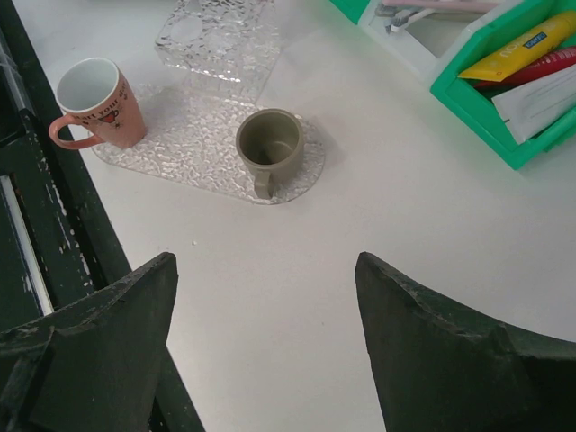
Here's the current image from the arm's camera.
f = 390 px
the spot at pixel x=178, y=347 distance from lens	365 millimeters
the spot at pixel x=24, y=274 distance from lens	399 millimeters
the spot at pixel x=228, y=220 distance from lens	408 millimeters
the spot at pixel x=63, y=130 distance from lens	480 millimeters
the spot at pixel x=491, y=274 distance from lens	364 millimeters
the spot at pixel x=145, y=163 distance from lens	444 millimeters
